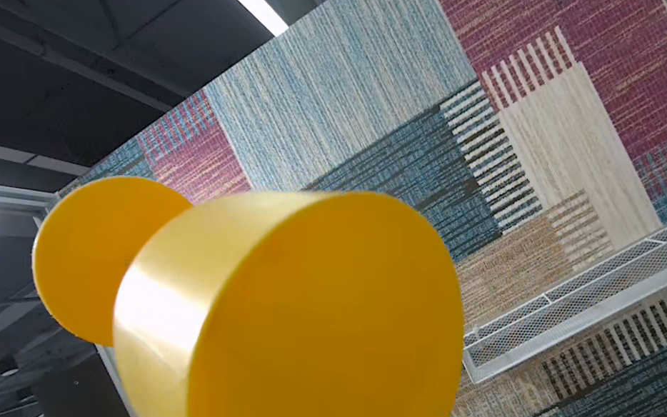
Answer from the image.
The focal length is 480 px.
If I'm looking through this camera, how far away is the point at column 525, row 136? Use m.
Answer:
0.713 m or so.
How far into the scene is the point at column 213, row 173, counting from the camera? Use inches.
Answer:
Roughly 34.2 in from the viewpoint.
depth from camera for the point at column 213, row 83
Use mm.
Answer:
Roughly 881 mm.
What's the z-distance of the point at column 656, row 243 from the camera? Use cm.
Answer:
Somewhere near 61.7 cm.
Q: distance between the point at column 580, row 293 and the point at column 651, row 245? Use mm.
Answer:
Roughly 120 mm in a straight line.
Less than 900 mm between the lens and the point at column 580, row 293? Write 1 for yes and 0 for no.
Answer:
1
